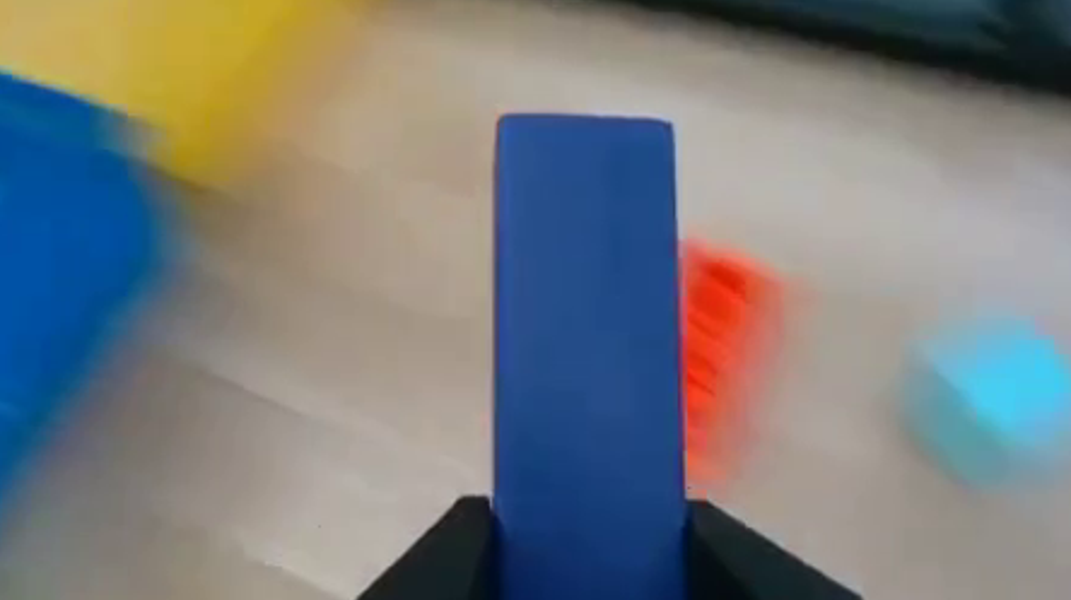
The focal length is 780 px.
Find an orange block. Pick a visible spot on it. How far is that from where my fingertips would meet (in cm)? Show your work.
Where the fingertips would meet: at (586, 548), depth ≈ 10.9 cm
Orange block: at (732, 309), depth ≈ 22.5 cm
Forward = object depth − fingertip depth = 22.5 − 10.9 = 11.6 cm
Right of the fingertips ≈ 5.3 cm
Down from the fingertips ≈ -4.9 cm
Total distance = √(forward² + right² + down²) = √(11.6² + 5.3² + (-4.9)²) = 13.7 cm
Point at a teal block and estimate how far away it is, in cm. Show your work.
Position in the image: (1004, 406)
Opposite edges: (940, 460), (1056, 345)
Span in the image = √((1056 − 940)² + (460 − 345)²) = 163 px
Actual span ≈ 4.3 cm
Distance = focal length × actual span / span in the image = 780 × 4.3 / 163 = 20.6 cm
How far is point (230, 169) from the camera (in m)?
0.309
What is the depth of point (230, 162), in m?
0.311
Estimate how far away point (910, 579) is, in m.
0.206
